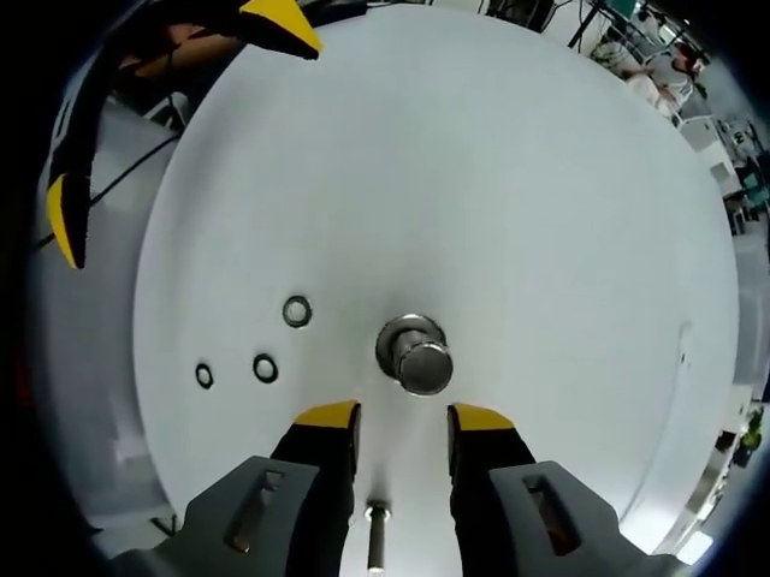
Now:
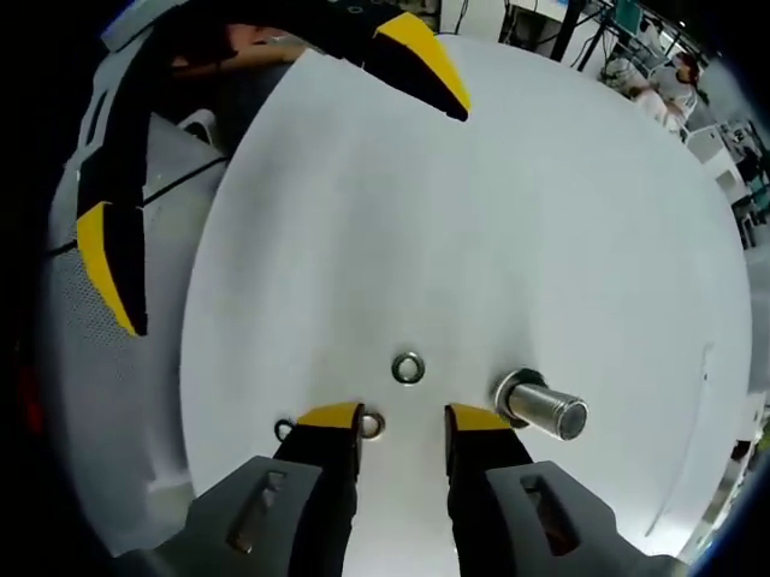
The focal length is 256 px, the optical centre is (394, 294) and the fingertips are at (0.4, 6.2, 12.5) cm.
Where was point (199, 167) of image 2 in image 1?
[154, 148]
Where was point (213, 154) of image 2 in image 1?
[167, 134]
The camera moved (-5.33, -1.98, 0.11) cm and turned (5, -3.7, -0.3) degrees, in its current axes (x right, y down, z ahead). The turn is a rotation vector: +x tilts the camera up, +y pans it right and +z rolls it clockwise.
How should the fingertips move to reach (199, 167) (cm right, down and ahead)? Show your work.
In image 1: (154, 148)
Lens distortion: too large to triangulate
Estimated depth ~ 15.9 cm
Right of the camera ~ -17.7 cm
Down from the camera ~ -11.5 cm
Offset = (right, down, depth) - fingertips = (-17.7, -11.5, 15.9) - (0.4, 6.2, 12.5) = (-18.1, -17.7, 3.4) cm
Would the fingertips close on that exact spot? no
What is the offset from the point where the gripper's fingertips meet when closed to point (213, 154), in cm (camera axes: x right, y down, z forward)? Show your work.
In image 1: (167, 134)
Lens distortion: too large to triangulate
Estimated depth ~ 17.1 cm
Right of the camera ~ -17.3 cm
Down from the camera ~ -13.4 cm
Offset = (right, down, depth) - fingertips = (-17.3, -13.4, 17.1) - (0.4, 6.2, 12.5) = (-17.7, -19.6, 4.6) cm
Would the fingertips close on that exact spot? no
